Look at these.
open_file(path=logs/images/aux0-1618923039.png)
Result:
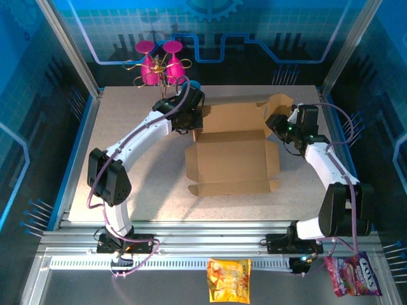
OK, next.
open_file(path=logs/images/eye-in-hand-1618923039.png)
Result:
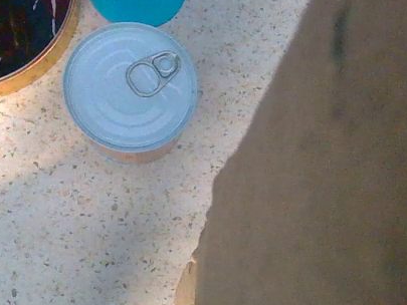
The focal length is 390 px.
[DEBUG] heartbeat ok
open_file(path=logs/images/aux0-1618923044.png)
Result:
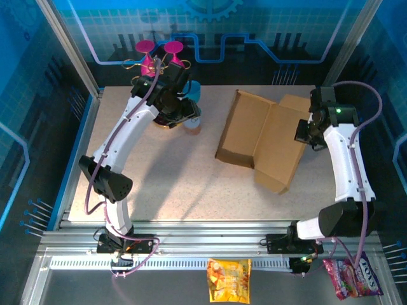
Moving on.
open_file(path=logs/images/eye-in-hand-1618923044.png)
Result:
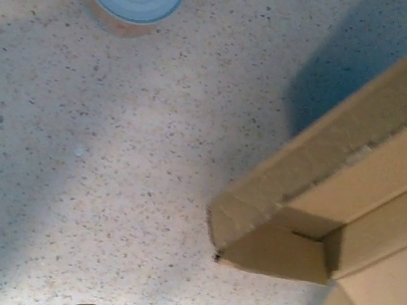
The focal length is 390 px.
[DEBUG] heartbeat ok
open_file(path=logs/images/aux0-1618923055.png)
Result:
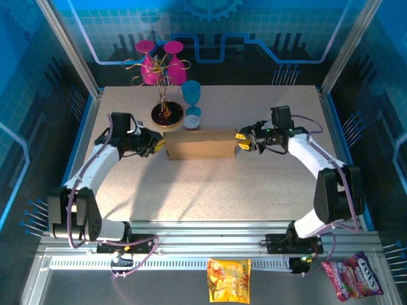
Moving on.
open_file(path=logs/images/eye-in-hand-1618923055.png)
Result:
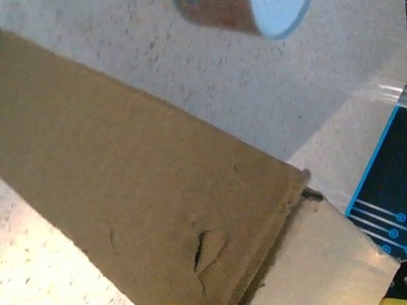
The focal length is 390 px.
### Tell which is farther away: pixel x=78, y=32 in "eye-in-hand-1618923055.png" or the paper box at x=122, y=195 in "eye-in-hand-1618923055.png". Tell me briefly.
That would be pixel x=78, y=32 in "eye-in-hand-1618923055.png".

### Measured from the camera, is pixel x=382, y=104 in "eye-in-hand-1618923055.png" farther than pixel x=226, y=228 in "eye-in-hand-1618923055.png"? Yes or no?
Yes.

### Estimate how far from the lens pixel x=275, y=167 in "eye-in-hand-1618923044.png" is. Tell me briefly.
It's 11.6 inches away.

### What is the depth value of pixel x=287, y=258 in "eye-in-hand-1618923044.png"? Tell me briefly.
The depth is 14.4 inches.

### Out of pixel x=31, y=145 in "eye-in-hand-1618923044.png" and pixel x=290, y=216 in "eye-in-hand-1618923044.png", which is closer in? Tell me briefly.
pixel x=31, y=145 in "eye-in-hand-1618923044.png"

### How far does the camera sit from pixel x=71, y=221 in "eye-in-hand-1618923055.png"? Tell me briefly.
4.7 inches.

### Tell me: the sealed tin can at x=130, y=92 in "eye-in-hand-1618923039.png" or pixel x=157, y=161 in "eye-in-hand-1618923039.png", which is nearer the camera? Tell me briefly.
The sealed tin can at x=130, y=92 in "eye-in-hand-1618923039.png" is closest.

